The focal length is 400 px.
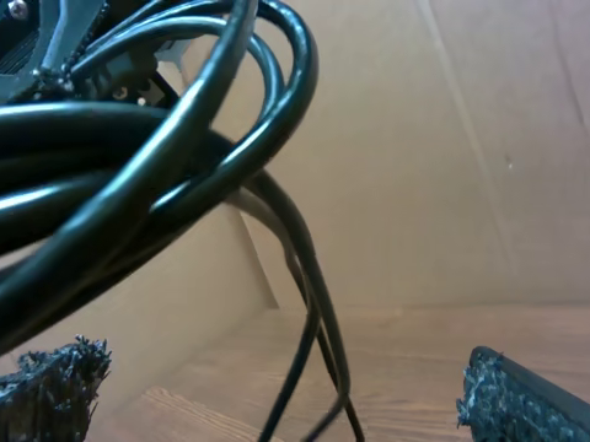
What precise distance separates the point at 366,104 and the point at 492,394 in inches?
27.07

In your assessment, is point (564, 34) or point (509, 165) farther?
point (509, 165)

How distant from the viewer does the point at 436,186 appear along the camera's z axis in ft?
2.224

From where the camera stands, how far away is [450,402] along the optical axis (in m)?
0.496

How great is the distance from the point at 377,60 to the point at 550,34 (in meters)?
0.254

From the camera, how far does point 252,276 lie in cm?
112.7

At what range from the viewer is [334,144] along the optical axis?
79.9 cm

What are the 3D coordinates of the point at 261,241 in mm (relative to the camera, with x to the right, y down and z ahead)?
(-90, 54, 1065)

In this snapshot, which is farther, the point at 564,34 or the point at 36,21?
the point at 564,34

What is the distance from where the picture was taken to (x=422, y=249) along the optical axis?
740 millimetres

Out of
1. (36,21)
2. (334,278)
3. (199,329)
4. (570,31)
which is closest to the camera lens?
(36,21)

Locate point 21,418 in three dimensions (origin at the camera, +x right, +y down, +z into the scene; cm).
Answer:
(-4.6, 3.3, 6.5)

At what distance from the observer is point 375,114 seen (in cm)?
71.4

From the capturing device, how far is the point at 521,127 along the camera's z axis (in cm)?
56.2

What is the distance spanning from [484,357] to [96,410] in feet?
3.388

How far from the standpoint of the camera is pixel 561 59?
50.5 cm

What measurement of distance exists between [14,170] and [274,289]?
1048mm
